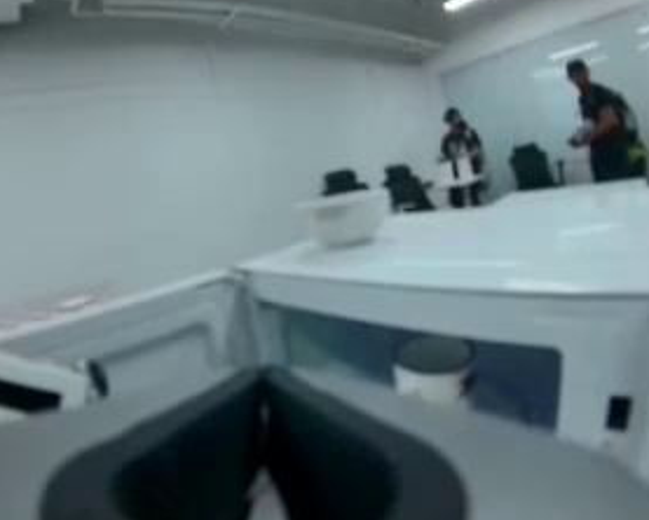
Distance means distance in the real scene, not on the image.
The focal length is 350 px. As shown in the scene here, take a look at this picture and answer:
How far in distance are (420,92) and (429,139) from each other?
75.1 cm

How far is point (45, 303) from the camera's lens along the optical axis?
1413 mm

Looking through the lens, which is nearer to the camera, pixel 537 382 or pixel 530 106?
pixel 537 382

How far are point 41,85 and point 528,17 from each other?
5.904m

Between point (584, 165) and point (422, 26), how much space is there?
9.959 ft

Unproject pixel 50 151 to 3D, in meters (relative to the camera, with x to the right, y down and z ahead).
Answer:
(-2.168, -0.808, 2.174)

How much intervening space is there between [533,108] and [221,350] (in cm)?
539.3

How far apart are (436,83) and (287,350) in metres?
6.044

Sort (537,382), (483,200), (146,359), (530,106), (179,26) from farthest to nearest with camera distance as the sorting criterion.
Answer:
(530,106)
(483,200)
(179,26)
(537,382)
(146,359)

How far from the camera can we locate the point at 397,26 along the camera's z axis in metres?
4.239

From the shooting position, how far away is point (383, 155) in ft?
14.524

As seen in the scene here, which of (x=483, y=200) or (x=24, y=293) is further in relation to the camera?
(x=483, y=200)

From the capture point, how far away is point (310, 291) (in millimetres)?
299

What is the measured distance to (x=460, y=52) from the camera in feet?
15.848

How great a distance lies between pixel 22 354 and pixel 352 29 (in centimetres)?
446.5

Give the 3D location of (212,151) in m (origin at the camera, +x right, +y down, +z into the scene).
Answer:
(-1.038, -1.007, 3.036)

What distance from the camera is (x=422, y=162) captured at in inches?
194.32

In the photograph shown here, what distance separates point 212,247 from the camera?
10.052ft

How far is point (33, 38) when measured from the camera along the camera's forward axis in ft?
6.452

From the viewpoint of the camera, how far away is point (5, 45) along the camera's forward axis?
1.825 meters

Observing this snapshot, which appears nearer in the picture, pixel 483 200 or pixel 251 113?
pixel 251 113

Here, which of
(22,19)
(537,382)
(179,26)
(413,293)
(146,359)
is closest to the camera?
(413,293)

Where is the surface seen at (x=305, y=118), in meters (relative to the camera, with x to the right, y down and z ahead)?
(-0.179, -1.571, 3.695)
